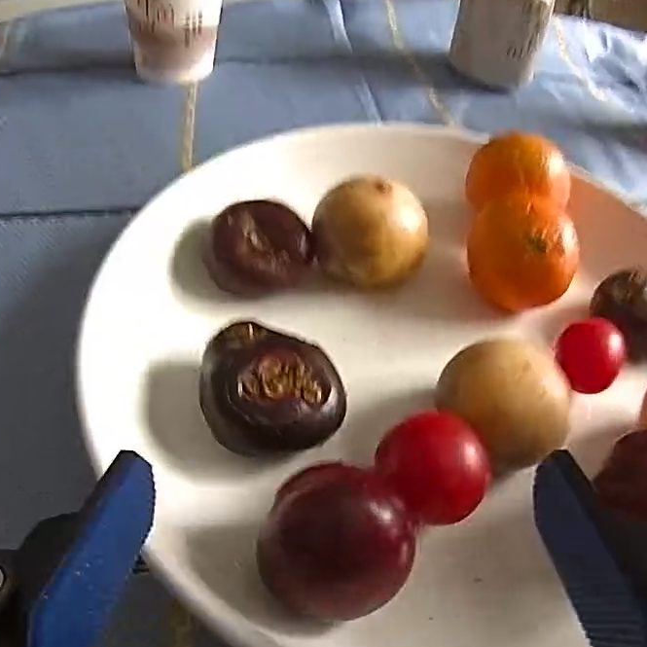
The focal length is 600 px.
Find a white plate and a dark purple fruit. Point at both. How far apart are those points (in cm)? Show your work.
White plate: at (484, 646), depth ≈ 13.9 cm
Dark purple fruit: at (256, 242), depth ≈ 21.9 cm
Gap across the image ≈ 13.4 cm
Depth gap = 21.9 − 13.9 = 8.0 cm
Straight-line distance = √(gap across the image² + depth gap²) = √(13.4² + 8.0²) = 15.6 cm
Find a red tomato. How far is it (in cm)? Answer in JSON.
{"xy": [429, 457], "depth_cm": 15.6}
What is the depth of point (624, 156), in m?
0.37
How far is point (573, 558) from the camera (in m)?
0.09
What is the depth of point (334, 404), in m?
0.18
